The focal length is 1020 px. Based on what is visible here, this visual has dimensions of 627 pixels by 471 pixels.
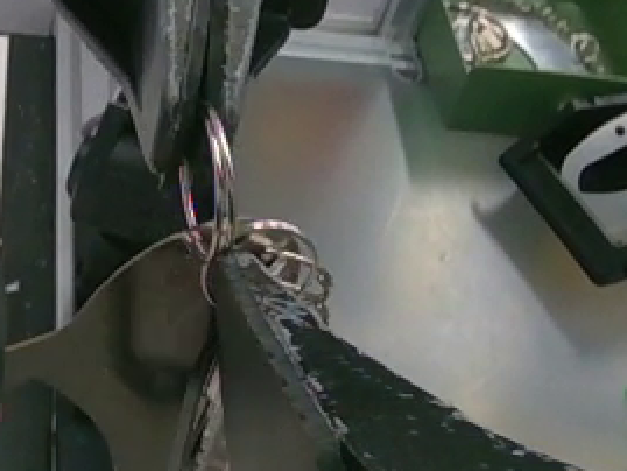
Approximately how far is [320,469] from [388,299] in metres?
0.63

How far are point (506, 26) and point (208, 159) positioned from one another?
83.3cm

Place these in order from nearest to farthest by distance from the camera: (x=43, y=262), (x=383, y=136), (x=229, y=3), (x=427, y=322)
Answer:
1. (x=229, y=3)
2. (x=43, y=262)
3. (x=427, y=322)
4. (x=383, y=136)

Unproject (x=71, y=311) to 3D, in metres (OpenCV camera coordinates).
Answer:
(-0.151, 0.047, 0.620)

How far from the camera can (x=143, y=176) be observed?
1.792ft

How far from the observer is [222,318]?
140mm

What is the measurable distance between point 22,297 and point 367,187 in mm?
281

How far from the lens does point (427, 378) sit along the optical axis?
0.67m

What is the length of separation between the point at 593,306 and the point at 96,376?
0.63 metres

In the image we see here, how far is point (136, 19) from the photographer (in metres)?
0.18

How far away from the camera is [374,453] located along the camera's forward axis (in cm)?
8.0

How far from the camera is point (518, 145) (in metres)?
0.79

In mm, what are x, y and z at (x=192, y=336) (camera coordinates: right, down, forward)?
(-21, 17, 170)

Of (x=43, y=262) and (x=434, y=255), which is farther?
(x=434, y=255)

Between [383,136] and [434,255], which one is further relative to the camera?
[383,136]

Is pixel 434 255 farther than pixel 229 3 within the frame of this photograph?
Yes

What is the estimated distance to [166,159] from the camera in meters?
0.15

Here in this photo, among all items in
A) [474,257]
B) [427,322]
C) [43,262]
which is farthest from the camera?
[474,257]

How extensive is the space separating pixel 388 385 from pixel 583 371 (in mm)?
640

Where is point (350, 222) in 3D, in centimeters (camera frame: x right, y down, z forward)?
(2.4, -1.0, 74.5)

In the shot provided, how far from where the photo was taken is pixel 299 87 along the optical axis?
32.75 inches

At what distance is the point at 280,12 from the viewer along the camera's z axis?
21.8 cm

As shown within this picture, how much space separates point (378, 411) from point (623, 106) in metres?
0.76
